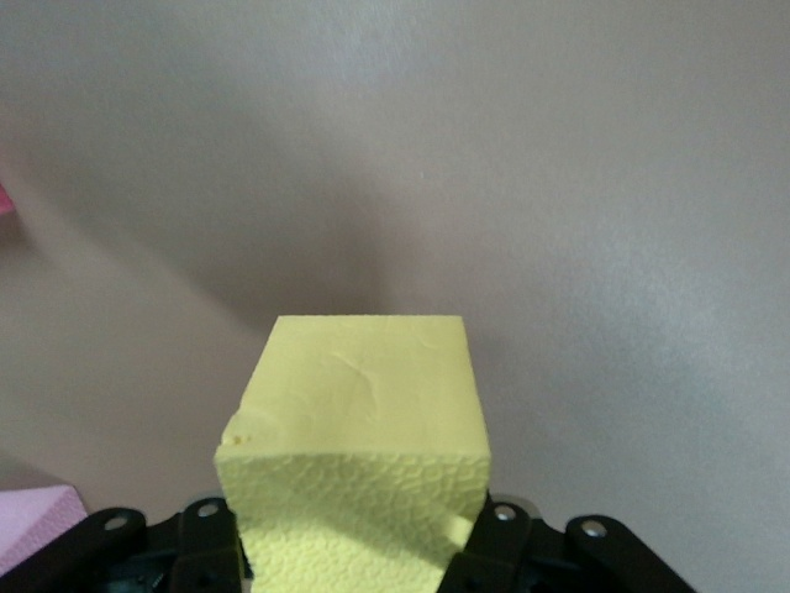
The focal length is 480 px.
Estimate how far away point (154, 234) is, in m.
0.224
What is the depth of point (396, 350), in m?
0.134
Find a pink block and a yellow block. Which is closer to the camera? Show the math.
Pink block: at (33, 515), depth ≈ 26.3 cm
Yellow block: at (352, 460), depth ≈ 10.1 cm
Comparison: 10.1 < 26.3
Closer: yellow block
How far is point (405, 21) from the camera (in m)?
0.187
